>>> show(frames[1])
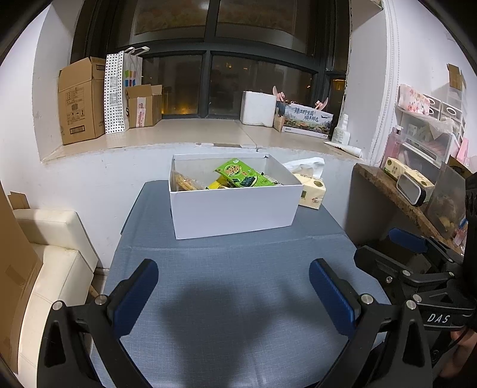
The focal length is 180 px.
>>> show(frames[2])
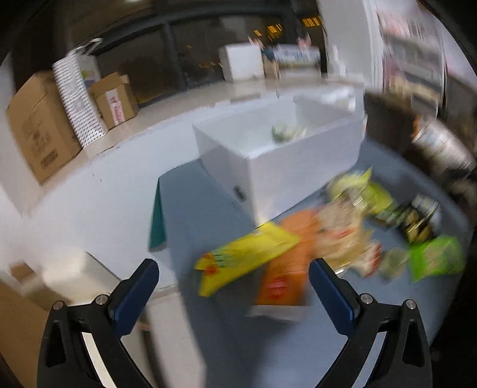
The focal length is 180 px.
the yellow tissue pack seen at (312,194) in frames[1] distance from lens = 50.4 centimeters
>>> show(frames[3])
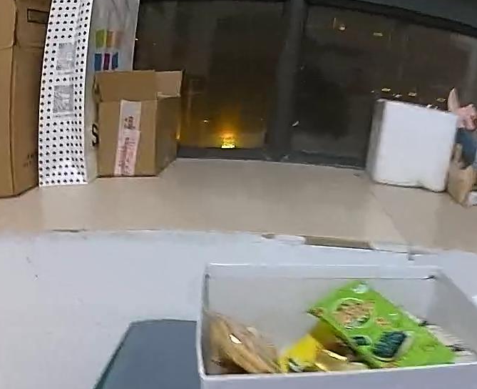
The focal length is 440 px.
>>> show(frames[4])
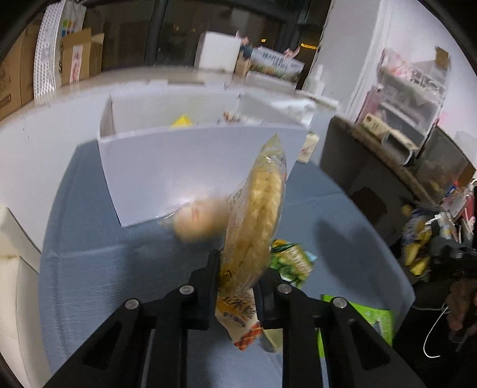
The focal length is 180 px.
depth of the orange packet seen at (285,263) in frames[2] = 19.0 centimeters
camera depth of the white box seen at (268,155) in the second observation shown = 20.1 centimeters
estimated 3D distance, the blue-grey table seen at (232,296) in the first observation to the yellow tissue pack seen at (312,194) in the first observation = 36.6 centimeters
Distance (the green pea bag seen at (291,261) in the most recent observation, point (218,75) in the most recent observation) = 60.6 centimeters
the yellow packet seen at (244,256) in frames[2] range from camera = 21.0 centimeters
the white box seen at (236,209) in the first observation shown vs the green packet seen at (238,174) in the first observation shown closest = the white box
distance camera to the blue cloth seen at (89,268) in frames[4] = 14.9 centimeters
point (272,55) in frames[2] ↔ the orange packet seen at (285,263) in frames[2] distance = 84.5 centimeters
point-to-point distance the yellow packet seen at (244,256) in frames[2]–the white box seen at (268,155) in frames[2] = 12.0 centimeters
